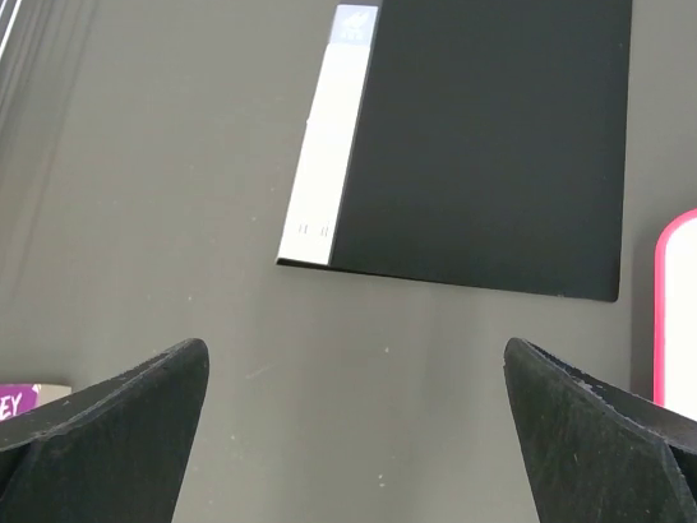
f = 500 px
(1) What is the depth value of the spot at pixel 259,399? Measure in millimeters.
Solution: 356 millimeters
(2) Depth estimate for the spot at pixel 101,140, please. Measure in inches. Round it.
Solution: 18 inches
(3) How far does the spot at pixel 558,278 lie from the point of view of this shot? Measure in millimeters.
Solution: 331 millimeters
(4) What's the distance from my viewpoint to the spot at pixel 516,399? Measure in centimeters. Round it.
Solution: 14 centimeters
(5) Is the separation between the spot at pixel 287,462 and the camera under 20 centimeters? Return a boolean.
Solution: false
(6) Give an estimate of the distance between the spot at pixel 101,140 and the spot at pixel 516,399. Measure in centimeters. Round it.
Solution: 46 centimeters
